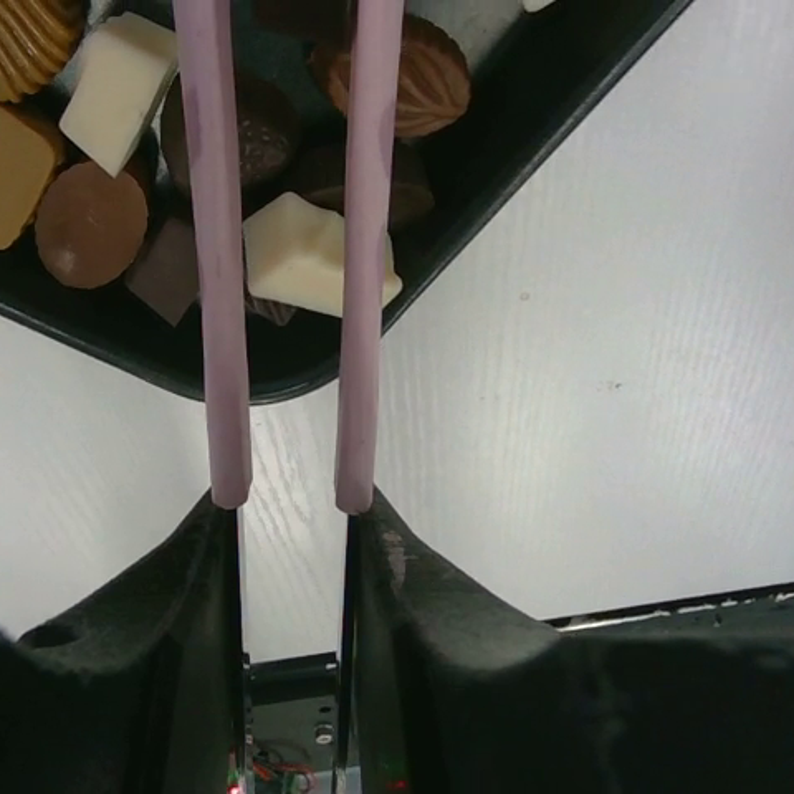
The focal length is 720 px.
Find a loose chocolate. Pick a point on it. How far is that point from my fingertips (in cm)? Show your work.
Where the fingertips would meet: pixel (294, 489), depth ≈ 14.9 cm
Loose chocolate: pixel (91, 220), depth ≈ 16.8 cm
Ahead = object depth - fingertip depth = 16.8 - 14.9 = 1.9 cm
Right of the fingertips ≈ -4.8 cm
Down from the fingertips ≈ -6.1 cm
Straight-line distance = √(ahead² + right² + down²) = √(1.9² + (-4.8)² + (-6.1)²) = 8.0 cm
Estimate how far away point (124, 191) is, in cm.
16.2
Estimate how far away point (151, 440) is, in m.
0.240
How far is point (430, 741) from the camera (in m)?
0.054
